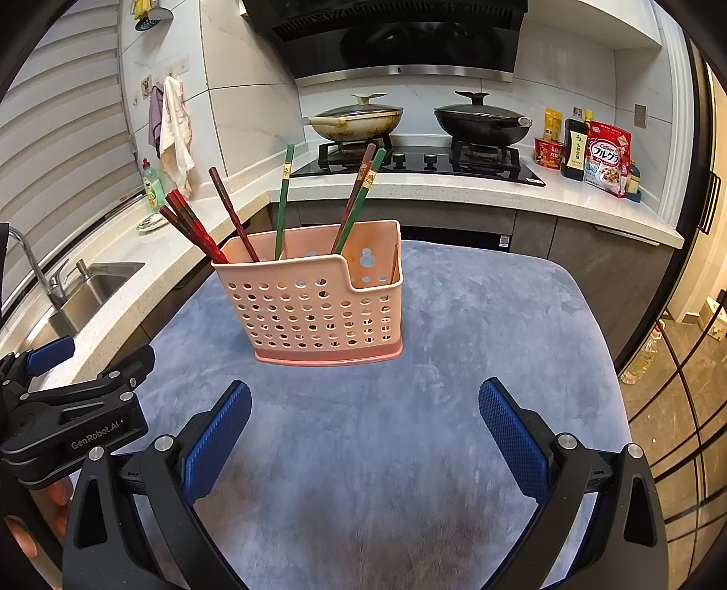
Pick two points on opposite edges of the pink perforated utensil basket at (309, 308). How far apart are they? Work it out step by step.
Physical size ~ 16.0 cm
Opposite edges: (304, 227), (317, 366)
Apparent size = sqrt((317 - 304)**2 + (366 - 227)**2) = 140 px
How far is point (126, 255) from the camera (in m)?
0.551
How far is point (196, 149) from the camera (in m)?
0.672
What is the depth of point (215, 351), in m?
0.352
